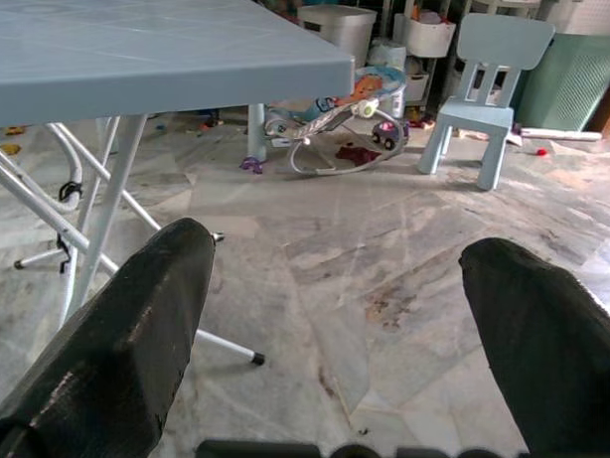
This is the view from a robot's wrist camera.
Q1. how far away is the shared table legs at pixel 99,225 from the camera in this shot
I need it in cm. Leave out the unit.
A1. 68.7

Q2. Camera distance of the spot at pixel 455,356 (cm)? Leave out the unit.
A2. 105.7

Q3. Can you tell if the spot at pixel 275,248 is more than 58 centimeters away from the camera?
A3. Yes.

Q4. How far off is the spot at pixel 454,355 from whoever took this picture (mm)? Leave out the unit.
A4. 1059

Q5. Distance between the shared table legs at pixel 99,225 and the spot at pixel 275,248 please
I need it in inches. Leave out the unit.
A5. 27.6

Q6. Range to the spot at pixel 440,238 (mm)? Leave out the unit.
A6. 1441

